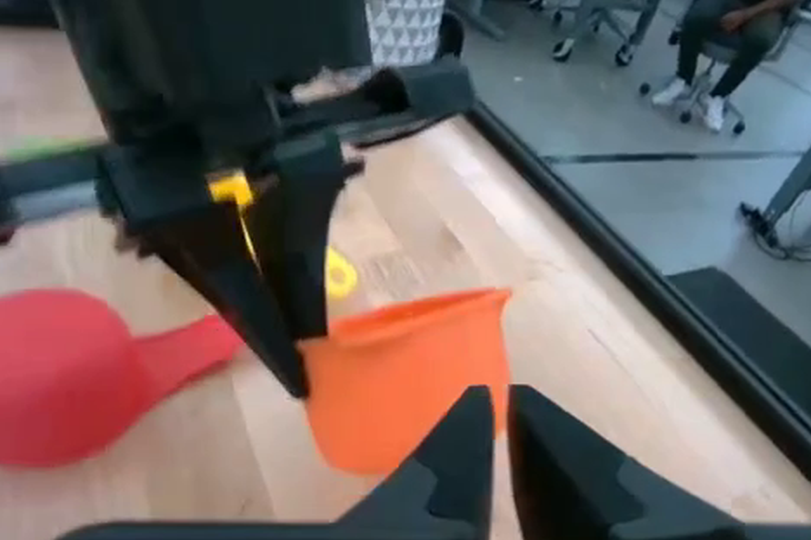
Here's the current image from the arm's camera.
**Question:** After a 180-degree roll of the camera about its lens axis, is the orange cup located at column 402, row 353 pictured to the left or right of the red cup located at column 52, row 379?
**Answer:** left

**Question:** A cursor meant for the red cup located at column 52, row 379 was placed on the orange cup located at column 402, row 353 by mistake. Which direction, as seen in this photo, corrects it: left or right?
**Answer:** left

